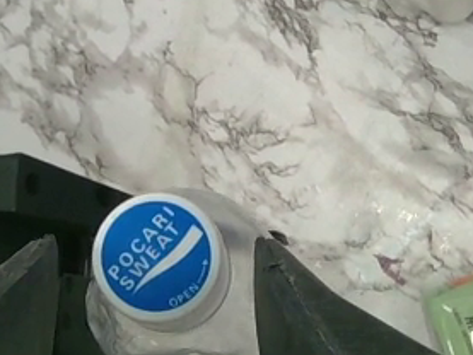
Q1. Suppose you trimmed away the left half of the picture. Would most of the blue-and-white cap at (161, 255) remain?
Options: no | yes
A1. no

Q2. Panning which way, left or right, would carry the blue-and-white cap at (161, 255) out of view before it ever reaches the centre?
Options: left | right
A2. right

